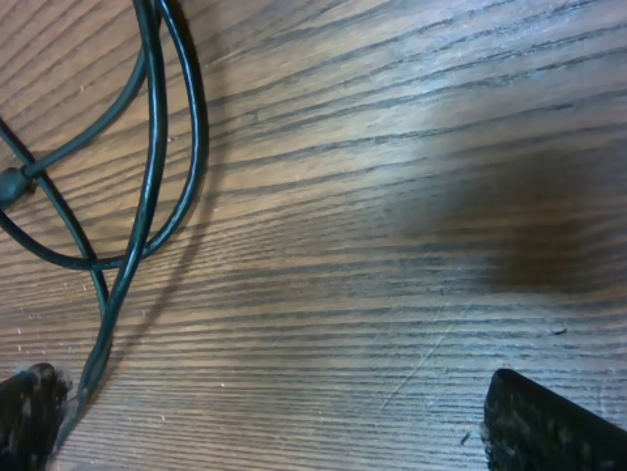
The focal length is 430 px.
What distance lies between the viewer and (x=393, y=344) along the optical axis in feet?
0.459

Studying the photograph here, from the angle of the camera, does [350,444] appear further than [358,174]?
Yes

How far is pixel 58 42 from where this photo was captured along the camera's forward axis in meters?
0.161

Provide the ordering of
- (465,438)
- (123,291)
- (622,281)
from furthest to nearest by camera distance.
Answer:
(123,291), (465,438), (622,281)

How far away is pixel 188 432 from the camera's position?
0.606ft

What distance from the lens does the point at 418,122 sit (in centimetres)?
12.1

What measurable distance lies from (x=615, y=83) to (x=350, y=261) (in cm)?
8.1

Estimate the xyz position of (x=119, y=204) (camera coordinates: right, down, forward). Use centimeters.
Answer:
(-8.0, -1.3, 16.9)

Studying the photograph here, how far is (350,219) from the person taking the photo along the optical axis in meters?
0.135

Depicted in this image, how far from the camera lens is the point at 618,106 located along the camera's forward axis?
0.105m

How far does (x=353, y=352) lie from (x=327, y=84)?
3.45 inches

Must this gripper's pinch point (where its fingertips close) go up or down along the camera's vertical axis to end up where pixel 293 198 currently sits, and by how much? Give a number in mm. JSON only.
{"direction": "up", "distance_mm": 47}

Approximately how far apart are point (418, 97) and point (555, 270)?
0.060 meters

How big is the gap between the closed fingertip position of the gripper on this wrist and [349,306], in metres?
0.052

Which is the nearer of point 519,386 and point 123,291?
point 519,386

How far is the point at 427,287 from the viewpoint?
131 millimetres

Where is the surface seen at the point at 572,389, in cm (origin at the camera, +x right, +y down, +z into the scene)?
(7.2, 4.3, 12.3)

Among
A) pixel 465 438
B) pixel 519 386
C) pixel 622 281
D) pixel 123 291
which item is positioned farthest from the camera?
pixel 123 291

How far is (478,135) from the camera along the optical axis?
11.7cm

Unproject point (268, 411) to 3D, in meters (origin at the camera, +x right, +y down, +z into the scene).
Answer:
(-0.018, 0.069, 0.165)

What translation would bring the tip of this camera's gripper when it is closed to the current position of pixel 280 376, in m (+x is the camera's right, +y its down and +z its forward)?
(-0.005, 0.018, 0.064)

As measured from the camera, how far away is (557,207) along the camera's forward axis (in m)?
0.114

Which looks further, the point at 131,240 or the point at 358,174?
the point at 131,240

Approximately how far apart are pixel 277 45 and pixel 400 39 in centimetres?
3.8

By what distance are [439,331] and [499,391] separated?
0.040 metres

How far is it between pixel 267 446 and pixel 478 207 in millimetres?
123

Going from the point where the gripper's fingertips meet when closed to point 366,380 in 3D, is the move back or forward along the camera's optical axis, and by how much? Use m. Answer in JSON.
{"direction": "forward", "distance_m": 0.052}
